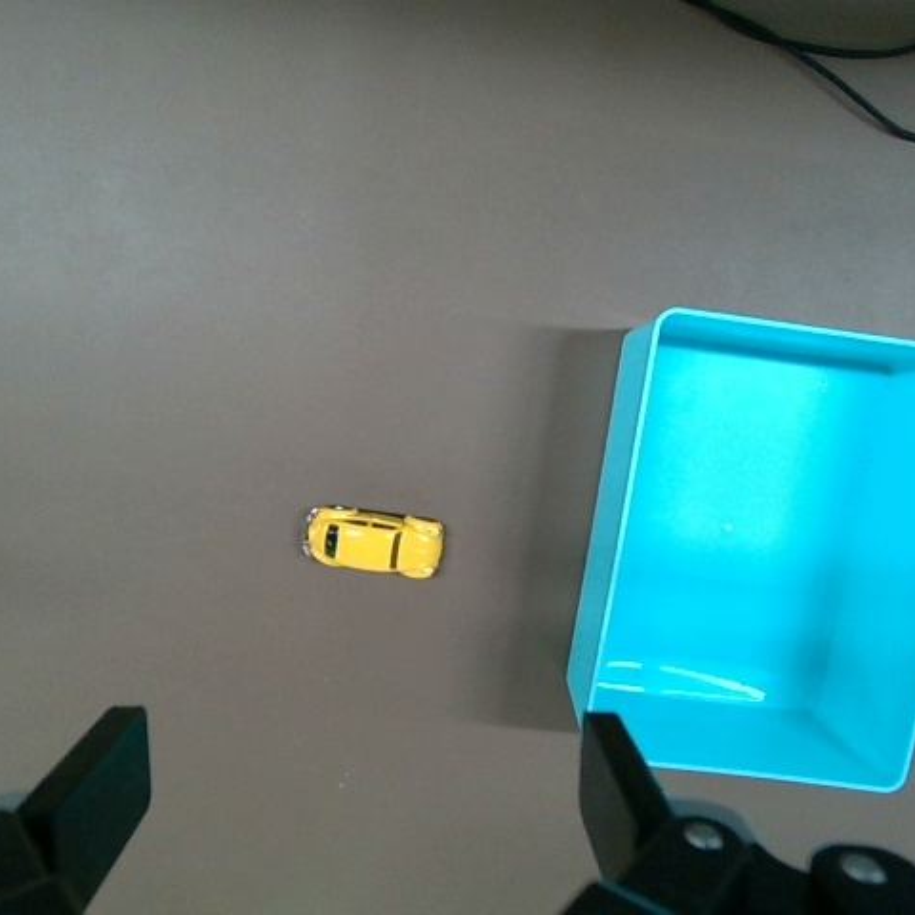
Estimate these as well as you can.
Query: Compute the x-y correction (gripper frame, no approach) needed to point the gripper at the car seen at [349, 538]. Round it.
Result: left by 4 cm / down by 5 cm
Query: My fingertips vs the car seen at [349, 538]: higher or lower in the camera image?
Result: lower
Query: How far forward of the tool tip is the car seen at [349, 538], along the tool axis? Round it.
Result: about 40 cm
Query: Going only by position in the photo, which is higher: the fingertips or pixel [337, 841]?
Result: the fingertips
